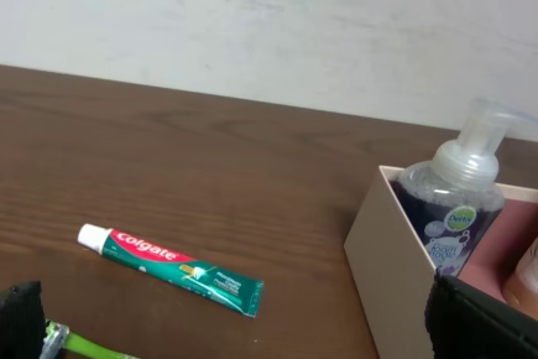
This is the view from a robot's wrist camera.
Q: If the tube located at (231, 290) were turned to face the bottle located at (449, 194), would it be facing to the right or left in the photo?
a. left
b. right
A: b
Q: In image pixels, stepping by dx = x of the bottle located at (449, 194) minus x of the tube moves you which way, left or right?
a. right
b. left
A: a
Q: Using top-left origin pixel coordinates, which of the tube or the bottle located at (449, 194) has the maximum vertical coordinate?
a. the bottle
b. the tube
A: b
